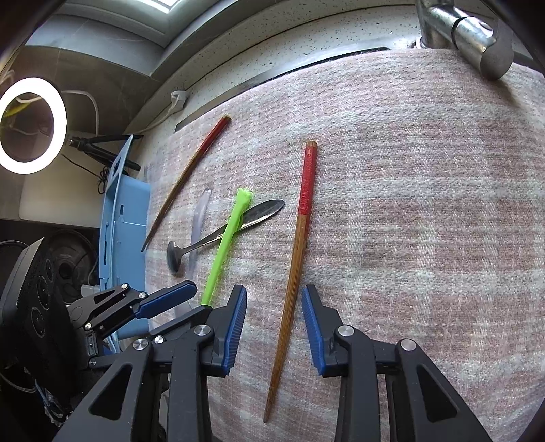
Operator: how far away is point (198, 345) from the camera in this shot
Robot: Close to 6.8cm.
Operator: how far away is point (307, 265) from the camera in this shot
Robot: Close to 12.1cm.
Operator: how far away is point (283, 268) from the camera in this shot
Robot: Close to 13.2cm.
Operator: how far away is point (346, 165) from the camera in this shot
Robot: Close to 11.1cm.
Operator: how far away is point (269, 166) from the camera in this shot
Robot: Close to 14.3cm.
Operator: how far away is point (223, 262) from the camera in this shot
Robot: Close to 16.3cm.
